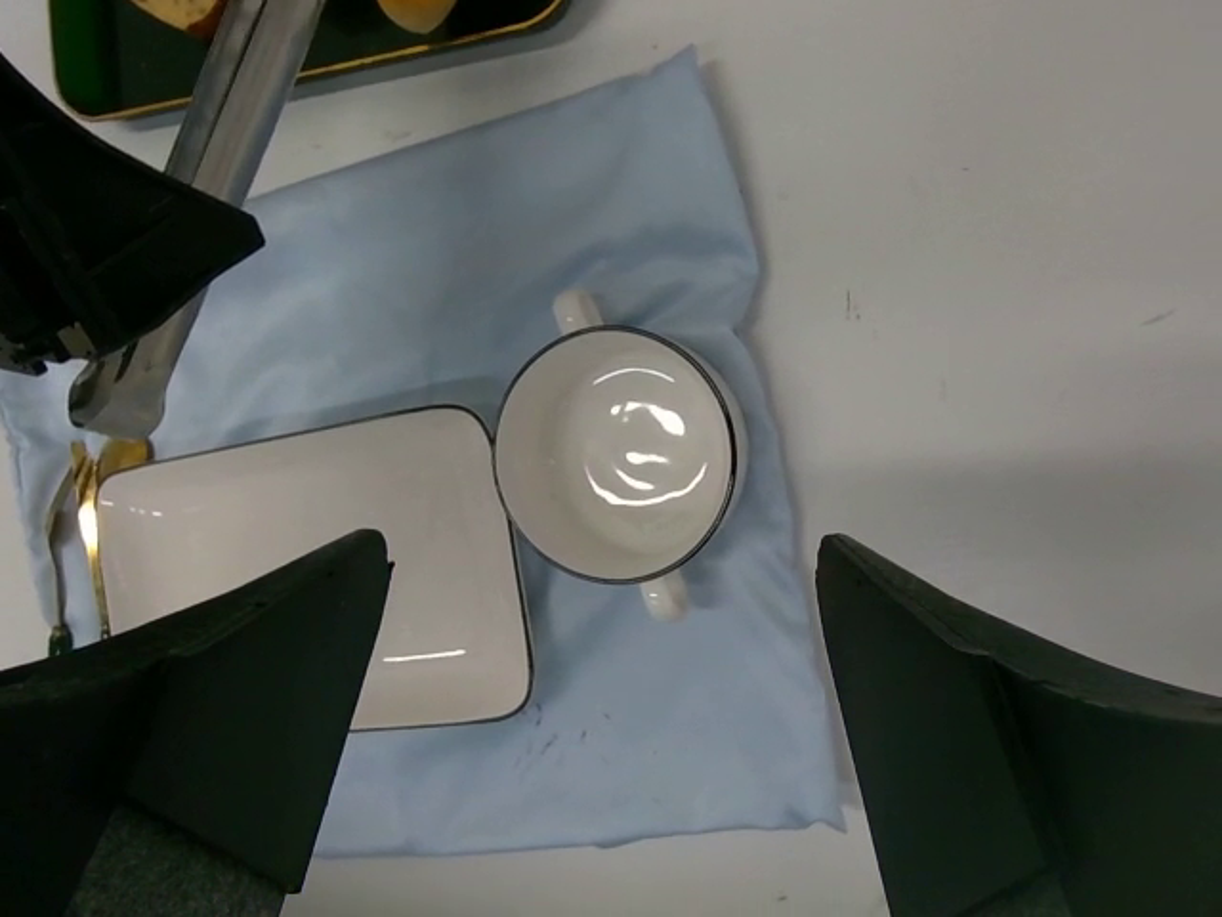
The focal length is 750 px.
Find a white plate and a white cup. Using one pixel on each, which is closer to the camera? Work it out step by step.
White plate: at (193, 526), depth ≈ 40.7 cm
White cup: at (621, 434), depth ≈ 34.6 cm
Comparison: 34.6 < 40.7
Closer: white cup
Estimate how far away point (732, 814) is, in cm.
35.1
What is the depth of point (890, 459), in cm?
33.2
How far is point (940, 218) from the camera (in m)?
0.323
